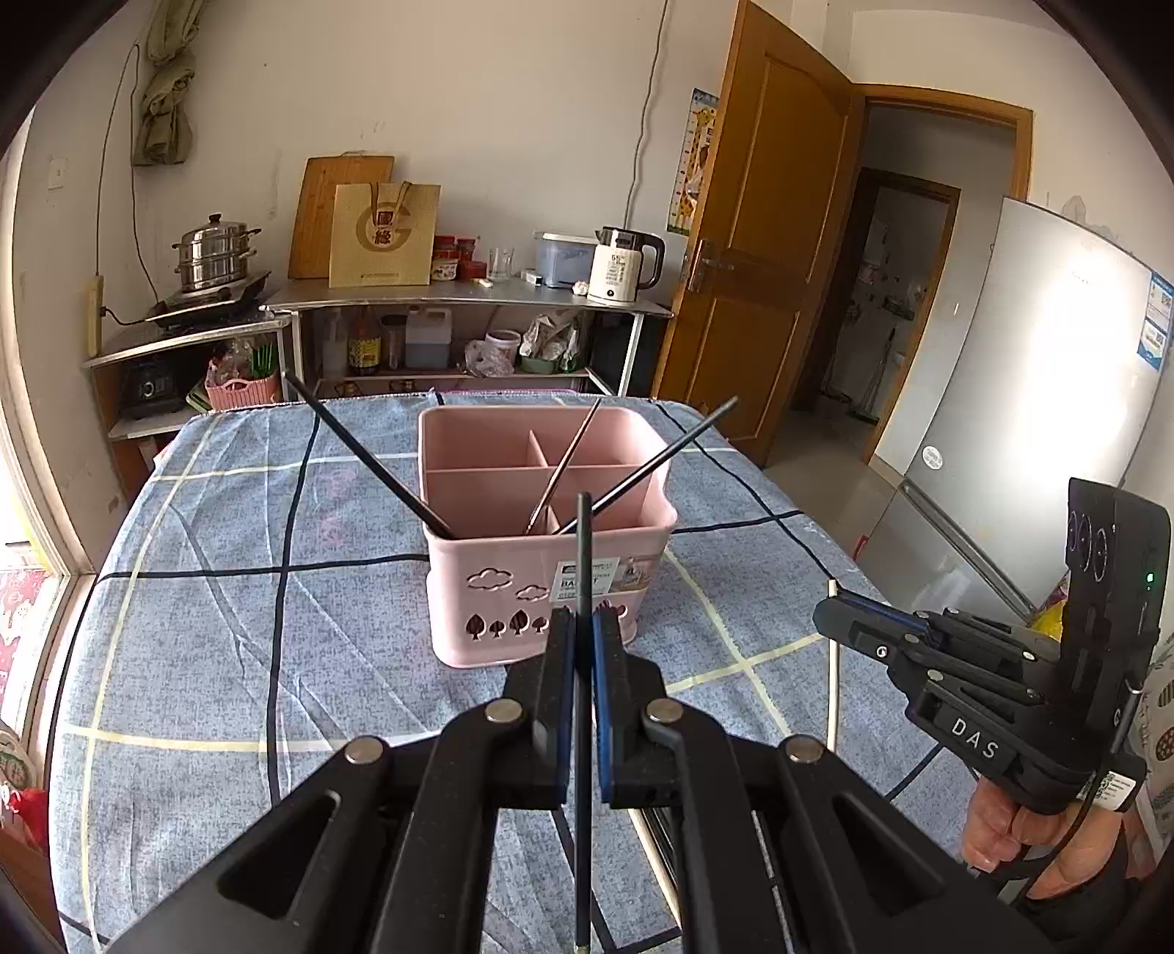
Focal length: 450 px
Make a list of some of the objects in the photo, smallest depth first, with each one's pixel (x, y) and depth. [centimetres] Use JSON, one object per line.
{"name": "pink plastic basket", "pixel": [493, 590], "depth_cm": 24.8}
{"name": "small pink basket", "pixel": [235, 392], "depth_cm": 92.8}
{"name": "beige paper bag", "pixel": [383, 234], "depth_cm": 102.4}
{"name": "wooden cutting board", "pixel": [310, 254], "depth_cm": 111.1}
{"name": "white electric kettle", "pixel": [618, 258], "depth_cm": 114.9}
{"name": "brown wooden door", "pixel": [775, 194], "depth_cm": 117.5}
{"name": "clear plastic container", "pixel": [334, 343], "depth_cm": 125.1}
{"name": "clear plastic container", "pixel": [563, 260], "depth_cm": 131.9}
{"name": "clear plastic container", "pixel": [393, 325], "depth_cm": 133.3}
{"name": "clear plastic container", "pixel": [428, 331], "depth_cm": 137.1}

